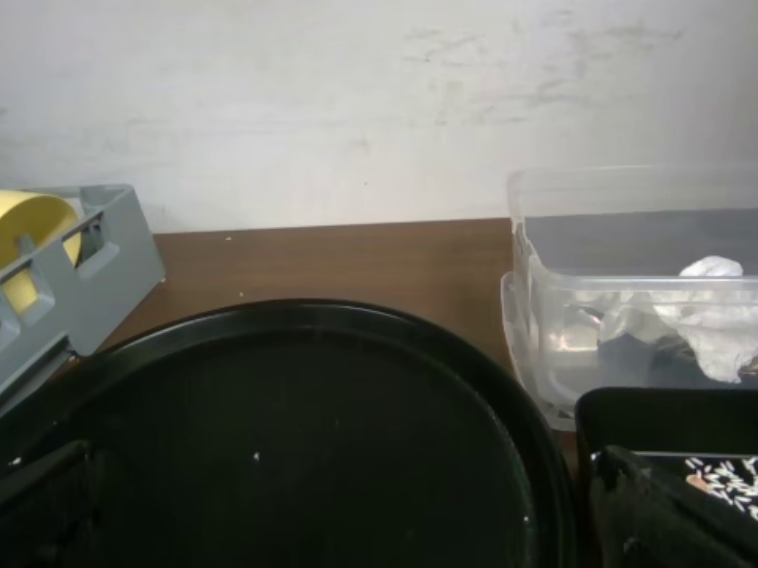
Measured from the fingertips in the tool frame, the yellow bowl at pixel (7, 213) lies 27.3 cm to the left, 4.8 cm down and 32.0 cm forward.
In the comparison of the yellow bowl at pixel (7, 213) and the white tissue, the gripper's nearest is the white tissue.
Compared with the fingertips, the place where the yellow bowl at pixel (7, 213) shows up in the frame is higher.
